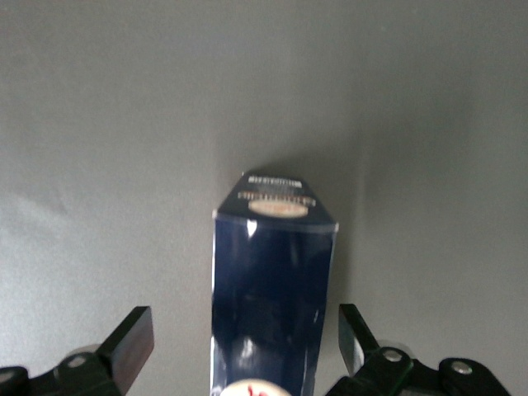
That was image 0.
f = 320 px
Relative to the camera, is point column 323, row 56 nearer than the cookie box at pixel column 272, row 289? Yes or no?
no
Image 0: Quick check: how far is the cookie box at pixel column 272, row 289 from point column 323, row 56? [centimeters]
16.4 cm
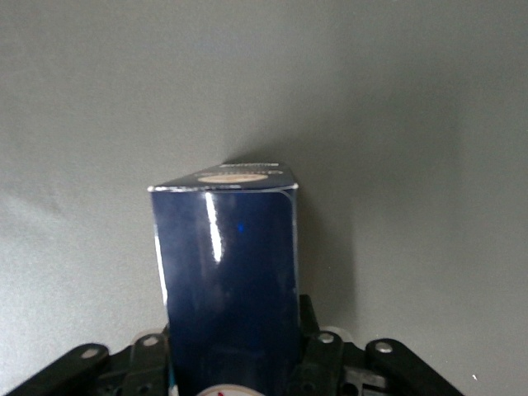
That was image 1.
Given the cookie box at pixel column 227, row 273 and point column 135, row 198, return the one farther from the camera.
point column 135, row 198
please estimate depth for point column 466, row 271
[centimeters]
21.4 cm
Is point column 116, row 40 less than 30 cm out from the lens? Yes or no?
yes
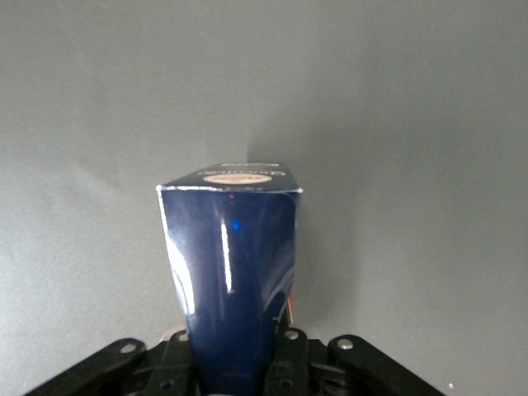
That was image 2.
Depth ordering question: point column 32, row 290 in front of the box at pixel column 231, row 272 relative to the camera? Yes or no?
no
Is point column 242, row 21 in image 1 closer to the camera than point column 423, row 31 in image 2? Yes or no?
yes
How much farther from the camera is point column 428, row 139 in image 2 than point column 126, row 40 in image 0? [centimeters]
3.2 cm
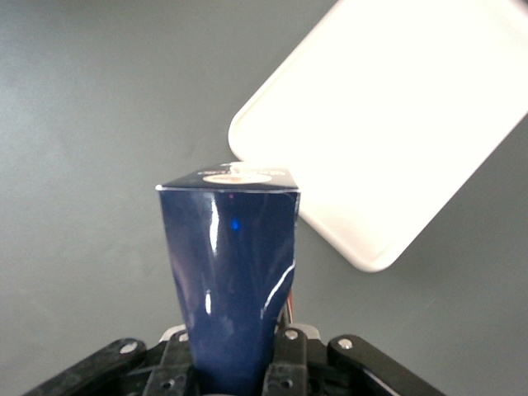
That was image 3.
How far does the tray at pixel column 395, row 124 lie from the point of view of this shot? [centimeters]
40.6 cm
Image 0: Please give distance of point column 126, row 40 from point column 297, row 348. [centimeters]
21.3 cm
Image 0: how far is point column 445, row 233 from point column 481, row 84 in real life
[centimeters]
10.3 cm
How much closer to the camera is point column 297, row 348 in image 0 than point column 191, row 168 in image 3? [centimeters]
29.5 cm
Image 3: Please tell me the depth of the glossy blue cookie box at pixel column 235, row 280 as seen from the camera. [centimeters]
9.8 cm
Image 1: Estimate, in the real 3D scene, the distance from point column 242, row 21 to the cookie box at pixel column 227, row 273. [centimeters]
16.2 cm
